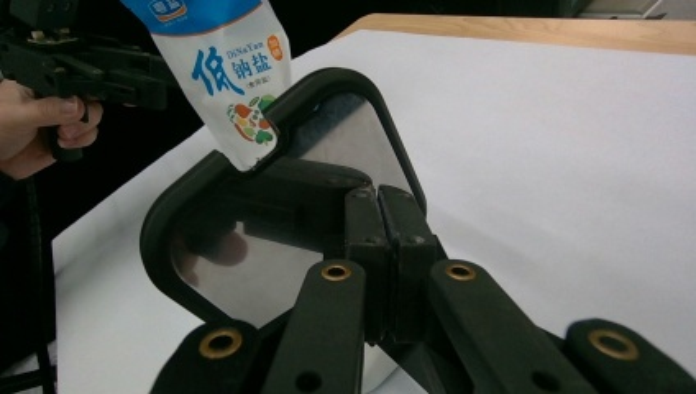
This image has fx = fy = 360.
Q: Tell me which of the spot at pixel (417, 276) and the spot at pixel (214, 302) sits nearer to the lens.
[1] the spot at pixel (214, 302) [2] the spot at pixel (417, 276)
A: 2
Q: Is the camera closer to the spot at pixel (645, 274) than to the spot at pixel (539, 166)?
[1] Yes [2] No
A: 1
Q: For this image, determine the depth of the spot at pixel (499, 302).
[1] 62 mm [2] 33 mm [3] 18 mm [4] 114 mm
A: 1
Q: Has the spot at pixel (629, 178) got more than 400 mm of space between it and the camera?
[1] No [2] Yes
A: 1
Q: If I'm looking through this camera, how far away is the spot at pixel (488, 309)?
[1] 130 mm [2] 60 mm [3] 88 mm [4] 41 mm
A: 2
